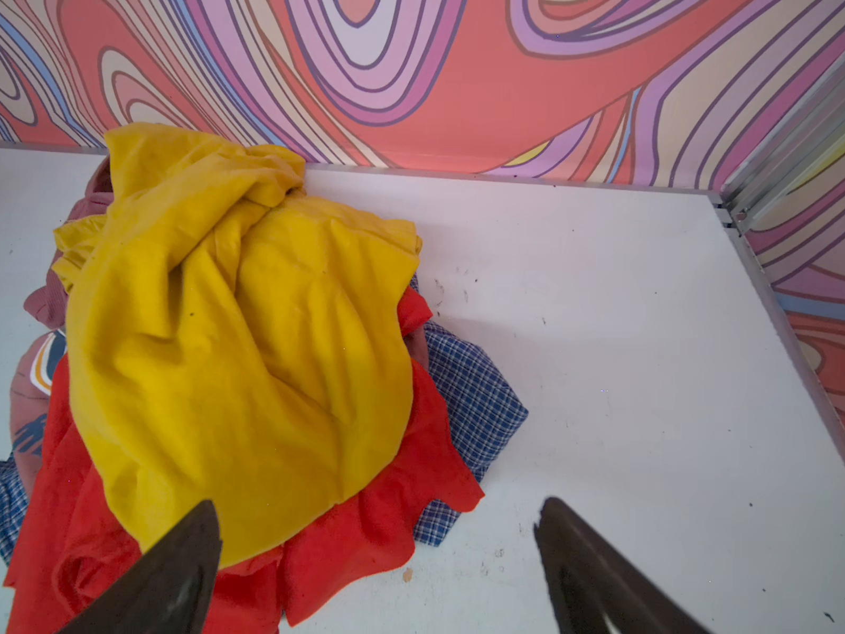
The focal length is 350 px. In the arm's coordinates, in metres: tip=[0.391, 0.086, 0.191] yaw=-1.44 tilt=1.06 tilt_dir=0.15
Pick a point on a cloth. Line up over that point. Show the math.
Cloth: at (236, 291)
Where the gripper would land: (377, 547)
Offset right in the image ≈ -0.070 m
Offset up in the image ≈ 0.102 m
Image right, in the arm's axes = (cos(yaw), sin(yaw)) = (cos(-1.44), sin(-1.44)) = (0.130, -0.991)
Image up, in the arm's axes = (-sin(yaw), cos(yaw)) = (0.991, 0.130)
Move = offset right · image right + offset up · image up = -0.070 · (0.130, -0.991) + 0.102 · (0.991, 0.130) = (0.092, 0.083) m
Target = tip + move = (0.391, 0.086) + (0.092, 0.083) = (0.483, 0.169) m
Distance to move = √(0.092² + 0.083²) = 0.124 m
Lined up already (within 0.02 m)? 0.124 ≥ 0.02, so no
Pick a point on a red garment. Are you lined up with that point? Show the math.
Red garment: at (74, 551)
Where the gripper would land: (377, 547)
Offset right in the image ≈ -0.138 m
Offset up in the image ≈ -0.003 m
Image right, in the arm's axes = (cos(yaw), sin(yaw)) = (cos(-1.44), sin(-1.44)) = (0.130, -0.991)
Image up, in the arm's axes = (-sin(yaw), cos(yaw)) = (0.991, 0.130)
Move = offset right · image right + offset up · image up = -0.138 · (0.130, -0.991) + (-0.003) · (0.991, 0.130) = (-0.021, 0.136) m
Target = tip + move = (0.391, 0.086) + (-0.021, 0.136) = (0.370, 0.222) m
Distance to move = √((-0.021)² + 0.136²) = 0.138 m
Lined up (within 0.02 m)? 0.138 ≥ 0.02, so no
